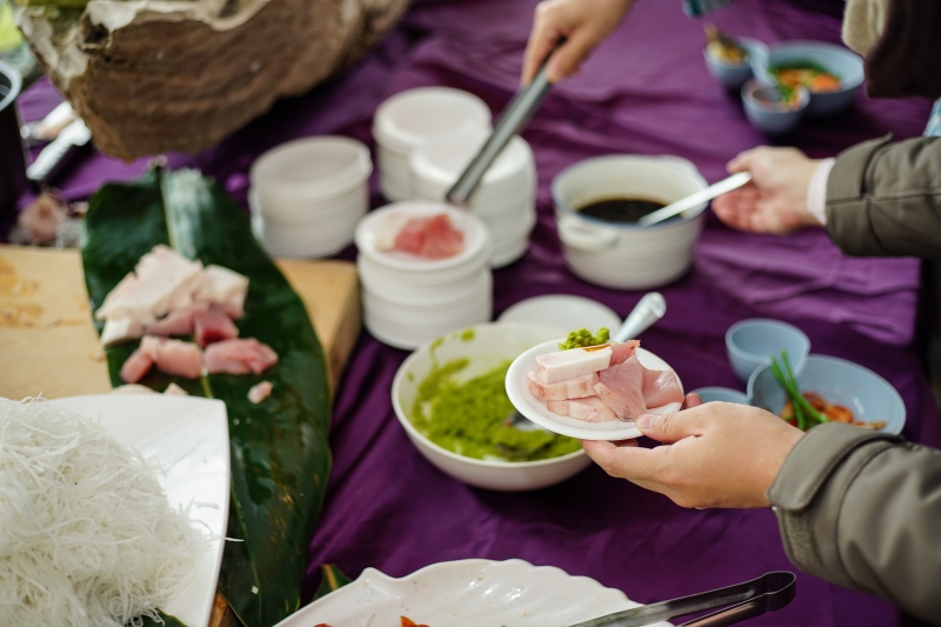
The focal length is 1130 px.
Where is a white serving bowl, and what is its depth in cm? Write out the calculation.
Location: (481, 361)
Endpoints: (444, 338), (524, 488)
Size in the image = sqrt((524 - 444)**2 + (488 - 338)**2) = 170 px
Physical size ~ 12.8 cm
Depth = focal length * physical size / size in the image = 1130 * 12.8 / 170 = 85.1 cm
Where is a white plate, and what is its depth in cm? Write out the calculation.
Location: (572, 422)
Endpoints: (508, 389), (675, 411)
Size in the image = sqrt((675 - 508)**2 + (411 - 389)**2) = 168 px
Physical size ~ 10.4 cm
Depth = focal length * physical size / size in the image = 1130 * 10.4 / 168 = 70.0 cm
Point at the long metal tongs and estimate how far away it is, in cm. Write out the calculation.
Location: (501, 134)
Endpoints: (452, 204), (560, 42)
Size in the image = sqrt((560 - 452)**2 + (204 - 42)**2) = 195 px
Physical size ~ 16.9 cm
Depth = focal length * physical size / size in the image = 1130 * 16.9 / 195 = 97.9 cm
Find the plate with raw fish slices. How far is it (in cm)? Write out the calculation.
Location: (593, 388)
Endpoints: (506, 386), (682, 391)
Size in the image = sqrt((682 - 506)**2 + (391 - 386)**2) = 176 px
Physical size ~ 10.9 cm
Depth = focal length * physical size / size in the image = 1130 * 10.9 / 176 = 70.0 cm
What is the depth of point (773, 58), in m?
1.294
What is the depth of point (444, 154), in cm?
108.7
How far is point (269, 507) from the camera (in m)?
0.759
